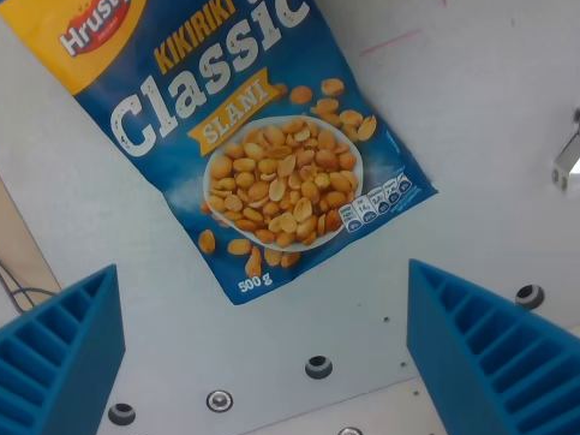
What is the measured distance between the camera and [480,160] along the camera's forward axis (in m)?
0.363

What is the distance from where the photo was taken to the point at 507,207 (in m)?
0.373

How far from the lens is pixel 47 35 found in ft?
1.011

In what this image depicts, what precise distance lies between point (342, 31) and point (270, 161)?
6.7 centimetres

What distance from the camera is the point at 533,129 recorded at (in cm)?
35.9

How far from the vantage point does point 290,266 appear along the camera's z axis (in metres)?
0.367

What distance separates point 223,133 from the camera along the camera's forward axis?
33.1cm

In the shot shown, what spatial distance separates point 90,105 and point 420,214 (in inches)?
6.66

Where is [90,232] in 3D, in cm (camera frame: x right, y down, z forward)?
(-10.1, 0.8, 36.4)

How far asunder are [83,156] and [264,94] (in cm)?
9.5

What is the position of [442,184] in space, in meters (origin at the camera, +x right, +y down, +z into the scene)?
(0.075, -0.016, 0.367)

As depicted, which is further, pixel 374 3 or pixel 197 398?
pixel 197 398

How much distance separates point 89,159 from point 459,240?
0.190 meters

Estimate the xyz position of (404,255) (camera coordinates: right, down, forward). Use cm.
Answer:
(5.9, 2.0, 38.0)

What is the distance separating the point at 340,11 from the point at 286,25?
0.033 m

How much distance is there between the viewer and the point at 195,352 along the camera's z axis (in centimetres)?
39.6

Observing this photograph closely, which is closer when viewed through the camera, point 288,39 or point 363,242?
point 288,39

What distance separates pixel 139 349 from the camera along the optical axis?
393mm

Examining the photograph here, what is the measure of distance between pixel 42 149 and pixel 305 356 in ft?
0.578

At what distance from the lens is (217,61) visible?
318 mm

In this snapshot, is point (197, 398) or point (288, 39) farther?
point (197, 398)
